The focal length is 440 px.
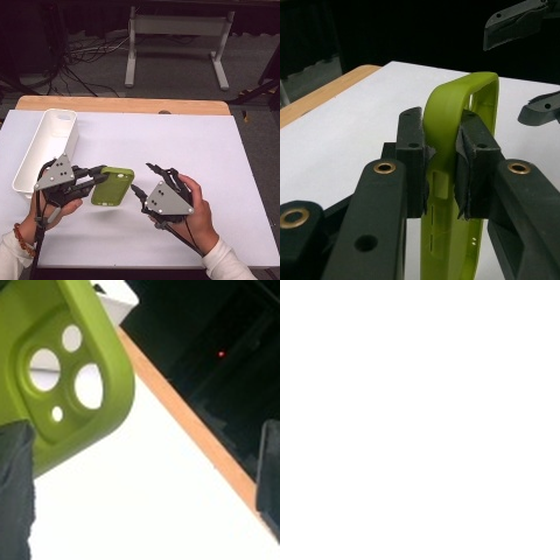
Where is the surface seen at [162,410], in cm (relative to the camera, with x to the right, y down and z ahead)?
(2.4, -1.1, 50.2)

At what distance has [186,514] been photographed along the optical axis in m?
0.385

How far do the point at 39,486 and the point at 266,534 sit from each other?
0.250 m

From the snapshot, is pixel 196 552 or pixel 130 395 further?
pixel 196 552

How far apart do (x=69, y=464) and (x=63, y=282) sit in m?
0.239

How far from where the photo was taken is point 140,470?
39.0cm

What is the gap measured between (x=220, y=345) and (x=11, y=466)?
1669 mm

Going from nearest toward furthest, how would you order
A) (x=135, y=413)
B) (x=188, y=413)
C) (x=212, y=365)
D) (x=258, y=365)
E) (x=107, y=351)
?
1. (x=107, y=351)
2. (x=135, y=413)
3. (x=188, y=413)
4. (x=212, y=365)
5. (x=258, y=365)

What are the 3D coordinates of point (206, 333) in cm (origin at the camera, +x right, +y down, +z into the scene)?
(23.7, -31.4, 161.3)

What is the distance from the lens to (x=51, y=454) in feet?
0.416

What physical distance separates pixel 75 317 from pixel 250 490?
1.524 feet

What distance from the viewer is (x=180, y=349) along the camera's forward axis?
162.8 centimetres

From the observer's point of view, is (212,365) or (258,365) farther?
(258,365)

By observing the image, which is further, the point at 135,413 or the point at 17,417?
the point at 135,413

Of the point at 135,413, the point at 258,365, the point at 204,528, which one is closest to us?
the point at 204,528

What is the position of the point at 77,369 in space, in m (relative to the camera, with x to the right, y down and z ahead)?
(-0.018, -0.015, 0.127)

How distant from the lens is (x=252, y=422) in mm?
2170

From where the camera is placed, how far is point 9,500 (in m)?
0.072

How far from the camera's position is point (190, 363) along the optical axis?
1706 millimetres

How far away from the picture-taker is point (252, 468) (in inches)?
85.94

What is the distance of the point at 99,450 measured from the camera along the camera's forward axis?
375mm

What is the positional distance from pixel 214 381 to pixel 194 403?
129 mm

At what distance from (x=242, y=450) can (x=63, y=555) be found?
202.3cm
